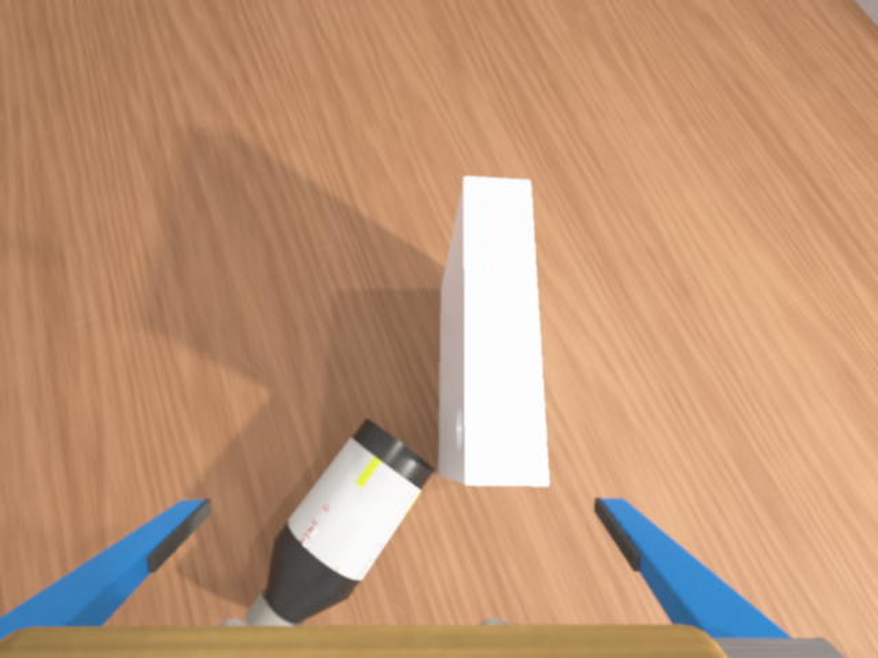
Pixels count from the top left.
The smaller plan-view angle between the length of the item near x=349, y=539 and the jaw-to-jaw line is 54°.
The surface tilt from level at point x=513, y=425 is 0°.
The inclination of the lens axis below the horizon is 72°.
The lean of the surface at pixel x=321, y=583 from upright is 69°.
